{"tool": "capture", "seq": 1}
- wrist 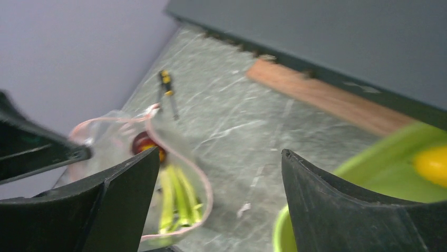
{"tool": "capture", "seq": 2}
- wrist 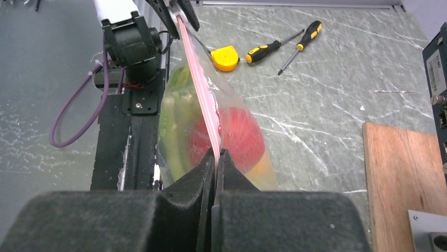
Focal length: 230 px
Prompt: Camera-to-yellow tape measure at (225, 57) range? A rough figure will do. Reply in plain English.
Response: The photo places the yellow tape measure at (225, 57) at a depth of 519 mm.

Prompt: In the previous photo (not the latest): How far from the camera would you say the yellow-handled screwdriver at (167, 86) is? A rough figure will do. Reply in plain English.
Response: The camera sees the yellow-handled screwdriver at (167, 86) at a depth of 685 mm.

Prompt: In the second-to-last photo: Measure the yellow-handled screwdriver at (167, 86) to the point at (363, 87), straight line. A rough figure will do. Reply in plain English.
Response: Straight-line distance, the yellow-handled screwdriver at (167, 86) to the point at (363, 87): 586 mm.

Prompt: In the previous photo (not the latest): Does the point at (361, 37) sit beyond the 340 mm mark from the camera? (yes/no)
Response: No

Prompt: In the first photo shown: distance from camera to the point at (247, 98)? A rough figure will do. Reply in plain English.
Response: From where the picture was taken, the point at (247, 98) is about 561 mm away.

